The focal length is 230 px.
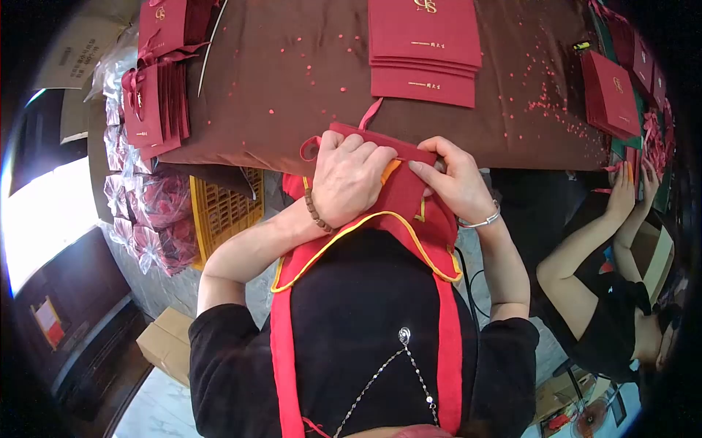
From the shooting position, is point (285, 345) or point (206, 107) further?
point (206, 107)

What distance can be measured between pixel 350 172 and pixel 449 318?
0.527ft

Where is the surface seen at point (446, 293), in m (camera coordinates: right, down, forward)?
(0.088, 0.066, 0.187)

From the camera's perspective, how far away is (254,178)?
809 millimetres

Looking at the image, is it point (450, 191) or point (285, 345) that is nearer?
point (285, 345)

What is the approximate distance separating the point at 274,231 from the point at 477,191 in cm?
23.3

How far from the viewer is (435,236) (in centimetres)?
32.4

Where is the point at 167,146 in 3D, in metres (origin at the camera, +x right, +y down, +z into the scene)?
(-0.304, -0.125, 0.262)

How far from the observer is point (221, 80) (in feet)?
0.822

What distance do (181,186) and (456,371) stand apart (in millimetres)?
608

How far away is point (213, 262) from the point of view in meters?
0.253

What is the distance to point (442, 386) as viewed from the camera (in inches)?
5.20

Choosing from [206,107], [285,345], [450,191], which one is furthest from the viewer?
[206,107]

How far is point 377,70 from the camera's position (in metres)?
0.233

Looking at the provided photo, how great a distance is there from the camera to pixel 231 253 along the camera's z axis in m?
0.247

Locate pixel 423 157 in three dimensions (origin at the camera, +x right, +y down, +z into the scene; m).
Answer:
(0.087, -0.079, 0.255)

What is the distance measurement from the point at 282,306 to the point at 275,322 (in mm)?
17

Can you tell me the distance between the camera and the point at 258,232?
0.845 ft

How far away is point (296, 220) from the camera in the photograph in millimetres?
247

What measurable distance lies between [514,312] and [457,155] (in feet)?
0.755

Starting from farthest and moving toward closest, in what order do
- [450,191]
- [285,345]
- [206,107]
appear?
[206,107], [450,191], [285,345]

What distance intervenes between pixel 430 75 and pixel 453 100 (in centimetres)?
4.5
